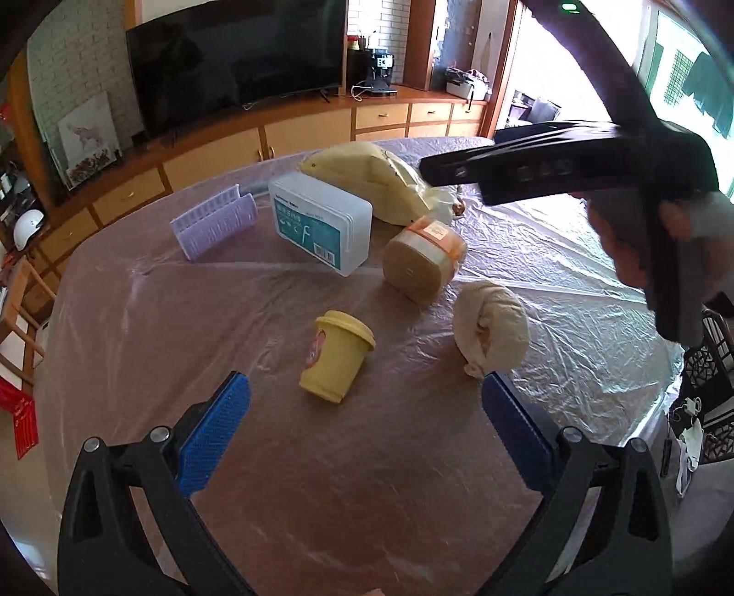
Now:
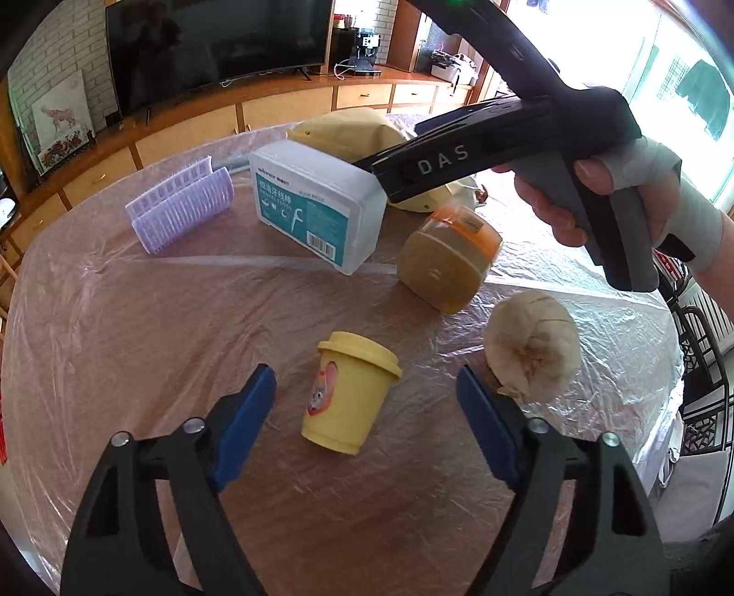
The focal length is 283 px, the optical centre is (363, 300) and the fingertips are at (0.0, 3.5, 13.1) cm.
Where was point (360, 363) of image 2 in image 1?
[344, 332]
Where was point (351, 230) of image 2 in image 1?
[344, 241]
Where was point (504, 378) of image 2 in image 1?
[469, 356]
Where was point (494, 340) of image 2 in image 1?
[458, 324]
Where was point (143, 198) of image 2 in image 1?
[184, 217]
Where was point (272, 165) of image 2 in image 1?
[286, 193]
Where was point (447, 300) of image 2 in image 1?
[421, 293]
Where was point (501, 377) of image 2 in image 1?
[466, 355]
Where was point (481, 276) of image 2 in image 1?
[446, 273]
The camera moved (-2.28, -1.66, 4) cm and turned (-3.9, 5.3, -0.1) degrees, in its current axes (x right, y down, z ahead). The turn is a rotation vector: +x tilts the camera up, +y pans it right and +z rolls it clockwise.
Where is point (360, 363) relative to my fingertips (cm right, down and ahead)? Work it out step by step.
Same point in image 1: (344, 332)
Lens distortion: small
With the camera's turn undone = (344, 332) rotated by (3.9, -5.3, 0.1) degrees = (318, 313)
Shift in y = 313 - 363 = -50 px
Pixels from centre = 313 - 300 = 13 px
Depth = (focal length * move down - pixels from centre * move ahead) / shift = (283 * (-1.66) - 13 * 4) / (-50) = (-469.78 - 52) / (-50) = -521.78 / (-50) = 10.4 cm
Right of the camera = (x - centre x) * depth / focal length = (360 - 363) * 10.4 / 283 = -0.1 cm
Down from the camera = (y - centre y) * depth / focal length = (363 - 300) * 10.4 / 283 = 2.3 cm
Offset = (right, down, depth) - fingertips = (-0.1, 2.3, 10.4) - (0.0, 3.5, 13.1) = (-0.1, -1.2, -2.7) cm
Is that point where the fingertips would close? maybe
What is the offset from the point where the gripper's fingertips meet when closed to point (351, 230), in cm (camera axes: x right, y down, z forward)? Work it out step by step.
Same point in image 1: (344, 241)
Lens distortion: small
With the camera's turn undone = (344, 241) rotated by (3.9, -5.3, 0.1) degrees = (317, 220)
Shift in x = 317 - 351 = -34 px
Pixels from centre = 317 - 363 = -46 px
Depth = (focal length * move right - pixels from centre * move ahead) / shift = (283 * (-2.28) - (-46) * 4) / (-34) = (-645.24 - (-184)) / (-34) = -461.24 / (-34) = 13.6 cm
Right of the camera = (x - centre x) * depth / focal length = (351 - 363) * 13.6 / 283 = -0.6 cm
Down from the camera = (y - centre y) * depth / focal length = (230 - 300) * 13.6 / 283 = -3.4 cm
Offset = (right, down, depth) - fingertips = (-0.6, -3.4, 13.6) - (0.0, 3.5, 13.1) = (-0.6, -6.9, 0.5) cm
Is that point where the fingertips would close? no
